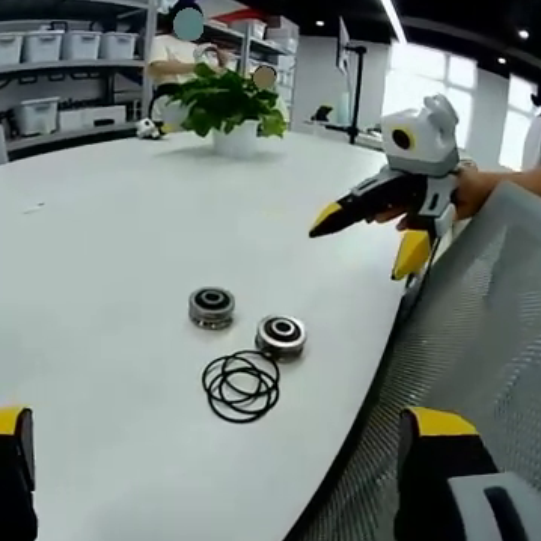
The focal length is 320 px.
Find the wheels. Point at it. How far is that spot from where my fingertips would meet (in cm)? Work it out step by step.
Where the fingertips would meet: at (241, 419), depth ≈ 11.6 cm
Wheels: at (211, 306), depth ≈ 27.9 cm
Forward = object depth - fingertip depth = 27.9 - 11.6 = 16.3 cm
Right of the fingertips ≈ -2.2 cm
Down from the fingertips ≈ -2.6 cm
Distance = sqrt(forward^2 + right^2 + down^2) = sqrt(16.3^2 + (-2.2)^2 + (-2.6)^2) = 16.7 cm
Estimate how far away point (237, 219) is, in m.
0.517
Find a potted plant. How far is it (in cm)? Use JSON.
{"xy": [232, 97], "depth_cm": 85.3}
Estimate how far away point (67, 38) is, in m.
1.587
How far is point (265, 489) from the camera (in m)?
0.158
